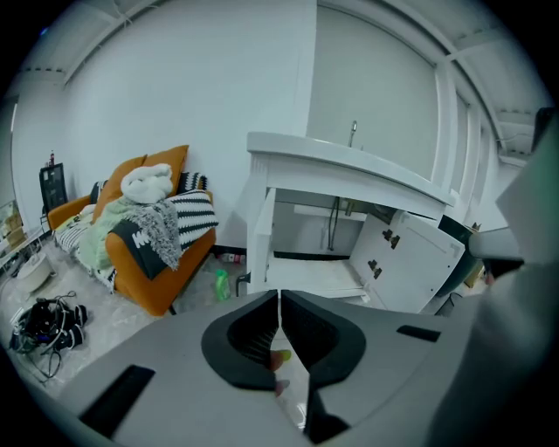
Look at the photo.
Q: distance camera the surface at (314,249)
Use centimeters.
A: Looks like 105.4 cm.
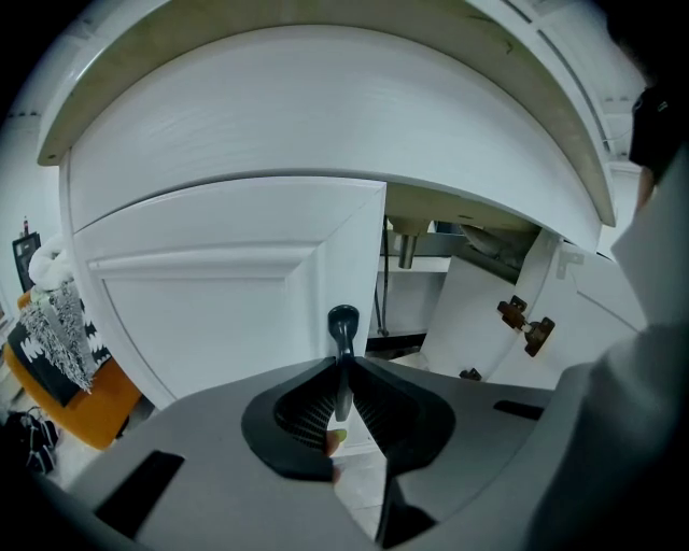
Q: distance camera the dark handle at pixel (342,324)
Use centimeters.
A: Looks like 10.3 cm.
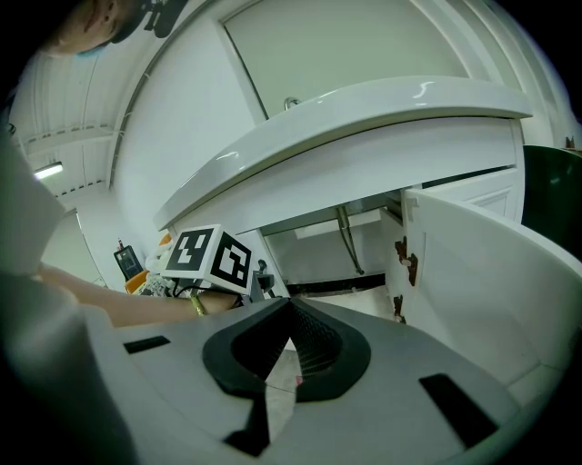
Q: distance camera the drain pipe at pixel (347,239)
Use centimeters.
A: Looks like 63.0 cm.
